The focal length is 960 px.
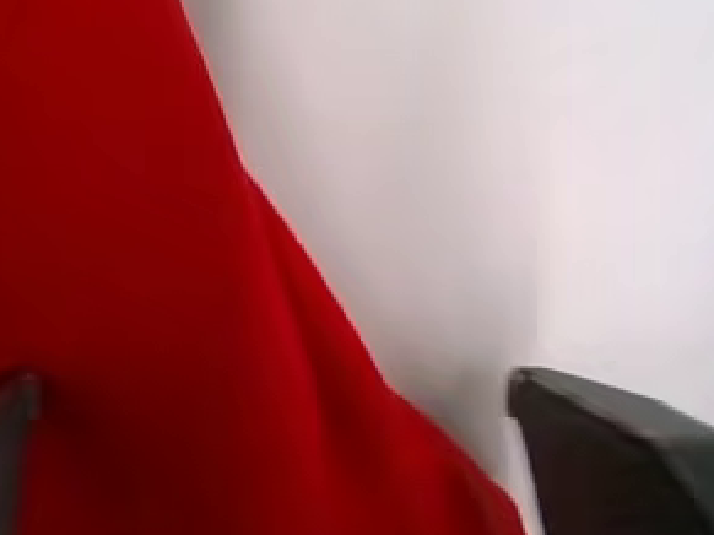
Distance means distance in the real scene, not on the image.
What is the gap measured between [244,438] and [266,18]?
4.4cm

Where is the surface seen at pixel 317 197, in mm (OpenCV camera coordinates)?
(-4, -7, 101)

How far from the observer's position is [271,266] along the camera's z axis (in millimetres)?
99

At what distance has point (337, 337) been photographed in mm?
101

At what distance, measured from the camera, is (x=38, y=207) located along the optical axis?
9.0cm

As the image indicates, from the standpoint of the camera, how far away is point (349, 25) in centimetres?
10.5

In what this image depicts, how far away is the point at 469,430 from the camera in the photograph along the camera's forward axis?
0.104 m

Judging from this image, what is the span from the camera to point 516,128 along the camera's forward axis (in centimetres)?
10.8

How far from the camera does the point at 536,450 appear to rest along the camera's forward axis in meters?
0.097

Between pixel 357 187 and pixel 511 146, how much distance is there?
0.018 metres

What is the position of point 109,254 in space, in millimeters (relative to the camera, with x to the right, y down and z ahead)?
(-24, -1, 91)

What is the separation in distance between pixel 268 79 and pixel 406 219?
0.068ft

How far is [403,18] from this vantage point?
10.6 centimetres

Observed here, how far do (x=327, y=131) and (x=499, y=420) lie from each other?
3.6 cm

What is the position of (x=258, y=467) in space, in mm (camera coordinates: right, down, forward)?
(-10, 19, 92)

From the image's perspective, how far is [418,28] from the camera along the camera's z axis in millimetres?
106

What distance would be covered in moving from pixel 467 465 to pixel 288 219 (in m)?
0.032
